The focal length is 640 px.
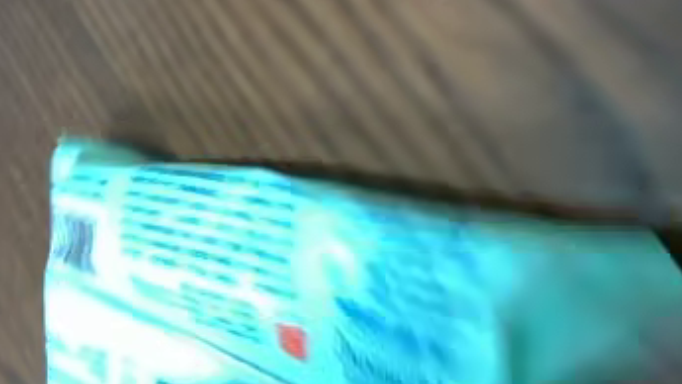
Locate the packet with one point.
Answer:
(283,329)

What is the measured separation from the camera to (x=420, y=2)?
4.09 inches

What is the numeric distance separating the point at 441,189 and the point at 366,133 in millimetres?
17

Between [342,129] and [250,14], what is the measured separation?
1.26 inches

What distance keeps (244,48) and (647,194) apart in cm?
7.7

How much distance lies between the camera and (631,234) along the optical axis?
0.280 ft

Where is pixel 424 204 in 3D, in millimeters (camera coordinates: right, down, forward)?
(13, 2, 104)

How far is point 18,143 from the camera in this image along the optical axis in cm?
17.9

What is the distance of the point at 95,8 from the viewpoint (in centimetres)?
15.5

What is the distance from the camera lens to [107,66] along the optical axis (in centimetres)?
15.3

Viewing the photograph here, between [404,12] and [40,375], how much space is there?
0.144m

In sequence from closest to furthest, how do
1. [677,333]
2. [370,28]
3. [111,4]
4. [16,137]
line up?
1. [677,333]
2. [370,28]
3. [111,4]
4. [16,137]

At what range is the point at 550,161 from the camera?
3.63 inches

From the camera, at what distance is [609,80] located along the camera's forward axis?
0.287 feet

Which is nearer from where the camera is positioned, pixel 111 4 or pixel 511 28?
pixel 511 28

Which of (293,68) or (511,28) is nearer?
(511,28)

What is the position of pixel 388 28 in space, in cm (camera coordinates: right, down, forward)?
(0.8, -2.7, 10.7)

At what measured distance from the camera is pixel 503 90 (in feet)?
0.315
